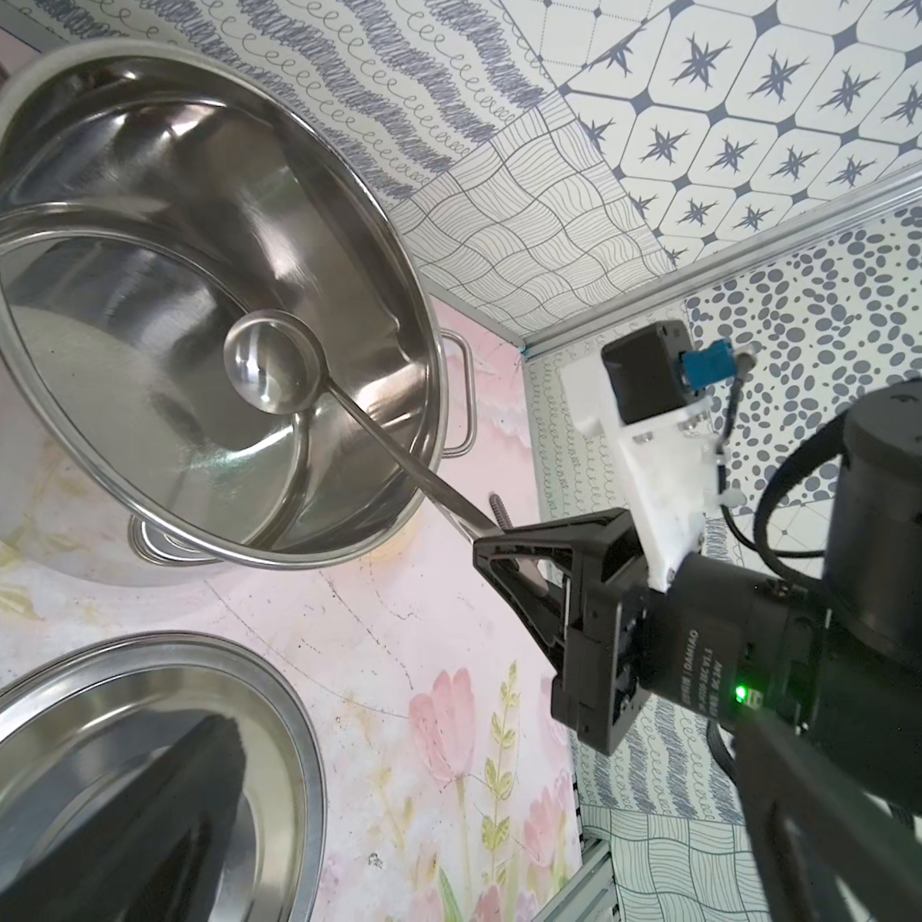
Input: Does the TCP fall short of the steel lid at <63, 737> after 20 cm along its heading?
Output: no
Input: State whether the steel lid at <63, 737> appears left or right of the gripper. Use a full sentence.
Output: For alignment with the steel lid at <63, 737>, the direction of travel is left.
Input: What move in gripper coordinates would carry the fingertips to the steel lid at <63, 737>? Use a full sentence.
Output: The TCP reaches the steel lid at <63, 737> after a tool-frame translation of 23.7 cm to the left, 17.8 cm down and 12.8 cm forward.
